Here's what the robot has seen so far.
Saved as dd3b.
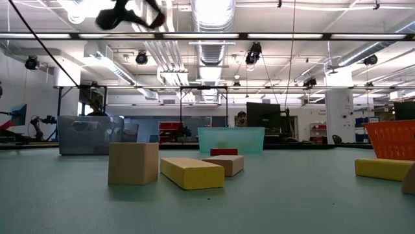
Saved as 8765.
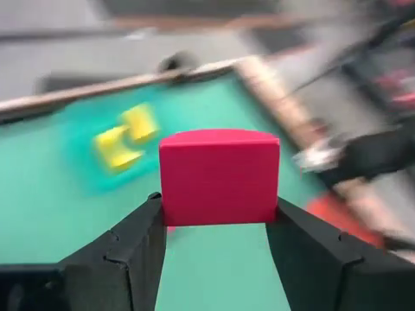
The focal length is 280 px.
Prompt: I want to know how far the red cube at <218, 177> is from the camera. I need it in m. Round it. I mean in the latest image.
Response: 0.1 m

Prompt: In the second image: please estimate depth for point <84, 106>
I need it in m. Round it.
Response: 0.4 m

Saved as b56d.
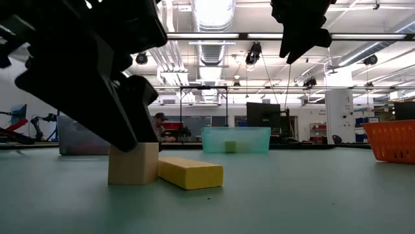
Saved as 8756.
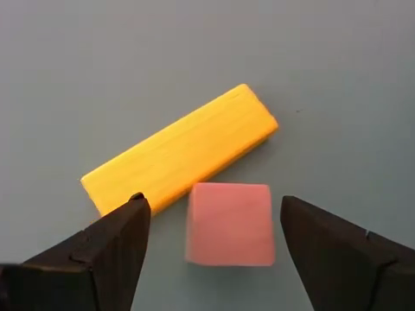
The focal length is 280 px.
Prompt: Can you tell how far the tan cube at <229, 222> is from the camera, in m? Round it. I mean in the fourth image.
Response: 0.1 m

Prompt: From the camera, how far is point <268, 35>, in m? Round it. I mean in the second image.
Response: 3.1 m

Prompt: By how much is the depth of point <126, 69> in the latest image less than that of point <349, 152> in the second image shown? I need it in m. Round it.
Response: 0.5 m

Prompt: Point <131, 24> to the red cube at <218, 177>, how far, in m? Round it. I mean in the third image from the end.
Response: 2.4 m

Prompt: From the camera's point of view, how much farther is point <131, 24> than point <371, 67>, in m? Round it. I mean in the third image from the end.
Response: 1.1 m

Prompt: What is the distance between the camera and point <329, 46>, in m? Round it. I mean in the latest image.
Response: 0.2 m

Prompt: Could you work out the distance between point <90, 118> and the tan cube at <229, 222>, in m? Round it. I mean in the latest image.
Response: 0.1 m

